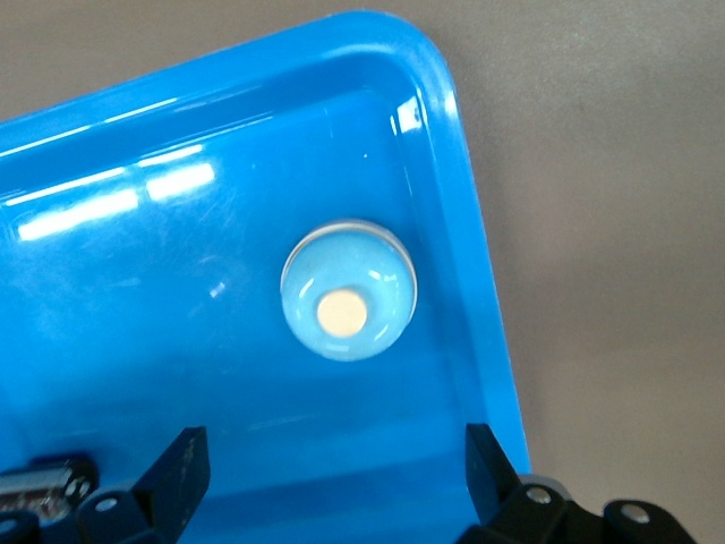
width across the blue bell near x=348, y=290: 5.8 cm.
depth reading for the blue bell near x=348, y=290: 17.4 cm.
